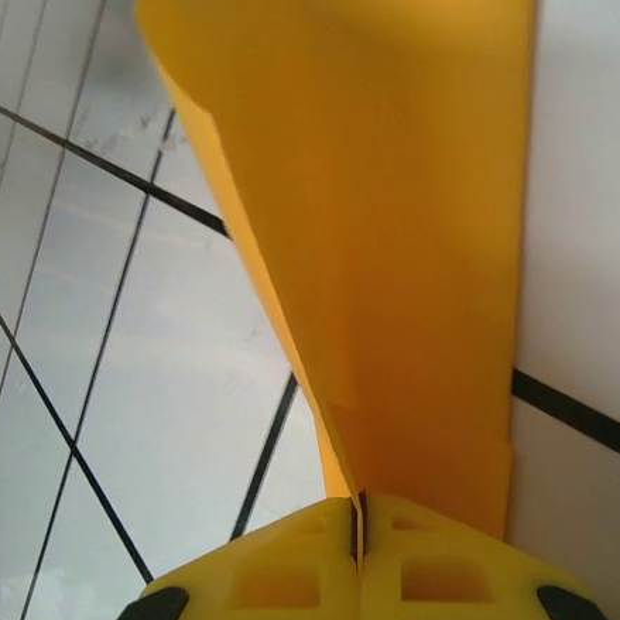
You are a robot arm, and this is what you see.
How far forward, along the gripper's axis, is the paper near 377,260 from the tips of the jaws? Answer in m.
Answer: ~0.029m
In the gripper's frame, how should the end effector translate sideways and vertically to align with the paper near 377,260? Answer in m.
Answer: right by 0.003m; up by 0.037m
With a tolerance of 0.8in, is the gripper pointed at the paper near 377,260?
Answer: nope
